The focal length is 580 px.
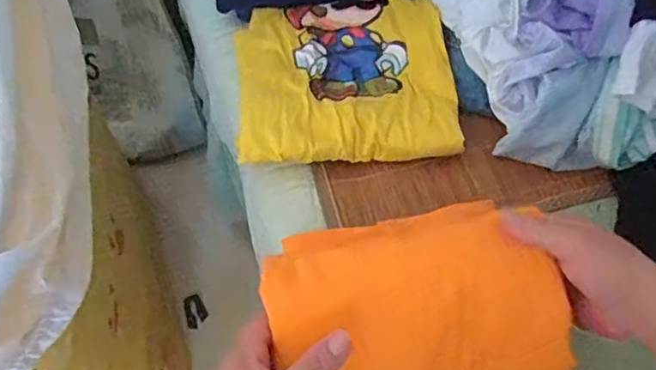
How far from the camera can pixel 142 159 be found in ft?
3.28

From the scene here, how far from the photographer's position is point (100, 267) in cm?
63.2

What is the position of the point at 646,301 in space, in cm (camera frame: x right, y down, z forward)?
(19.9, 7.3, 35.2)

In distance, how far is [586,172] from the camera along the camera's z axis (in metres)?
0.54

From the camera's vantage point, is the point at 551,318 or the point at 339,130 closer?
the point at 551,318

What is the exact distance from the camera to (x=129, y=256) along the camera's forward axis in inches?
28.93

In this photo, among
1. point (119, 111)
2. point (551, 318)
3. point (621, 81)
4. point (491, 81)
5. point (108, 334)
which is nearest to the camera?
point (551, 318)

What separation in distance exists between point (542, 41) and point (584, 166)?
0.13 metres

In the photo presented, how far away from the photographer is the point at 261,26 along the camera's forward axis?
61.8 centimetres

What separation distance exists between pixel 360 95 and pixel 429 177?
0.10 m

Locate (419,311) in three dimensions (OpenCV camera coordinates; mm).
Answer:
(63, 87, 399)

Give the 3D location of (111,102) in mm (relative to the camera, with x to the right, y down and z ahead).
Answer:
(-367, -139, 1021)

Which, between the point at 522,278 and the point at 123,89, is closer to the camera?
the point at 522,278

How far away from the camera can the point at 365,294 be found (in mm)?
404

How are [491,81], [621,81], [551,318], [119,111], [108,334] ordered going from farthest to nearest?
[119,111], [108,334], [491,81], [621,81], [551,318]

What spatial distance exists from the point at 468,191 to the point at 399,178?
0.223 ft

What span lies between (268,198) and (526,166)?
249 millimetres

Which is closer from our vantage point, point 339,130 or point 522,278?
point 522,278

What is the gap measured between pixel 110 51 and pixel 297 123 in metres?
0.62

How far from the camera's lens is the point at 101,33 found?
1.04 metres

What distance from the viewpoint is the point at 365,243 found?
0.41m

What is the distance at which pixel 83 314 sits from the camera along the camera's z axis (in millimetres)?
570

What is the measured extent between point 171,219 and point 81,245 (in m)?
0.46
